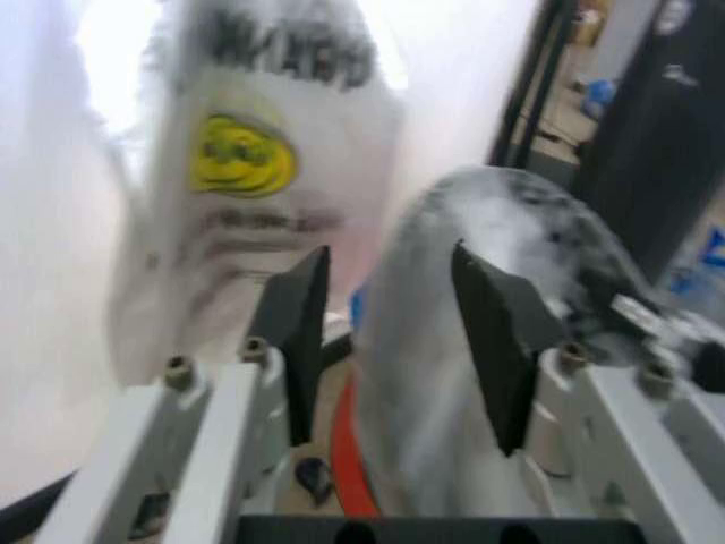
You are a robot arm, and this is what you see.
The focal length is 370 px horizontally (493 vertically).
How far away from the viewer does the point at 458,27 sit, in meters?
0.503 m
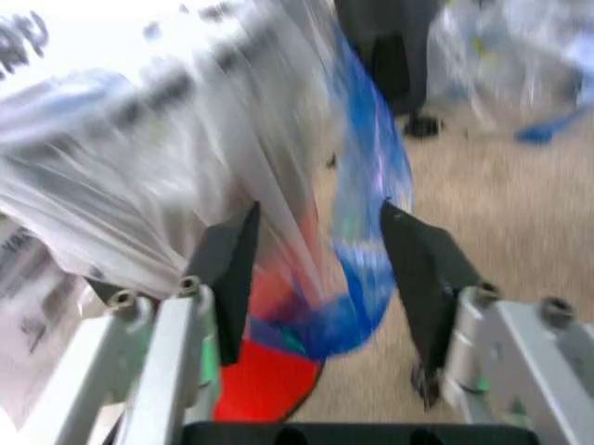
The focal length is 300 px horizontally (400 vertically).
How far away from the viewer does the point at 468,224 sit, in meters?
0.489 m
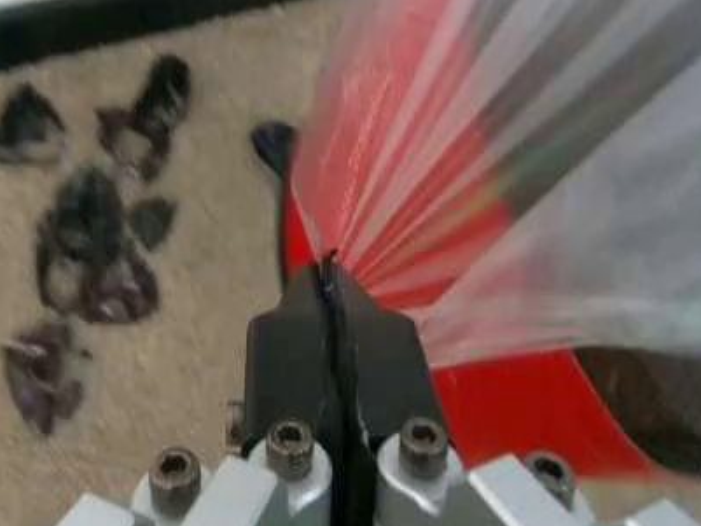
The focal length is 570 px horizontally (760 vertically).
How far away from the viewer does the point at 137,56 sit, in meters?
0.507 m
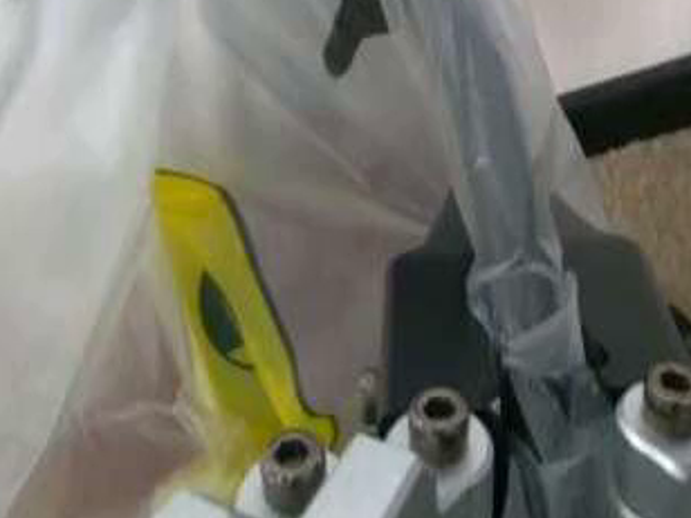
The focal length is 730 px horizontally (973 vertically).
How far away from the viewer does the point at 283,34 sit, in meters?
0.144 m
